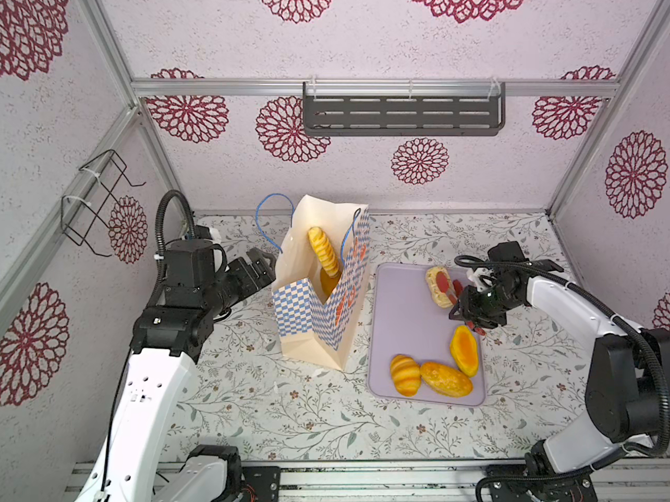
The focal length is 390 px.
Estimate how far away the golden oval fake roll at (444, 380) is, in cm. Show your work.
Edges: (419, 368), (470, 393)
Actual span ≈ 11.6 cm
Span in pixels = sqrt((470 - 419)^2 + (393 - 368)^2) = 57 px
Depth = focal length * actual span / span in pixels = 390 * 11.6 / 57 = 79.4 cm
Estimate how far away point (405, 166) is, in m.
1.17
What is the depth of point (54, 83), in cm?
72.5
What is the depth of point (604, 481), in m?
0.78
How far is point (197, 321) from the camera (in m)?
0.50
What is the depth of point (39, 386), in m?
0.70
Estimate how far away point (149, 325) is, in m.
0.49
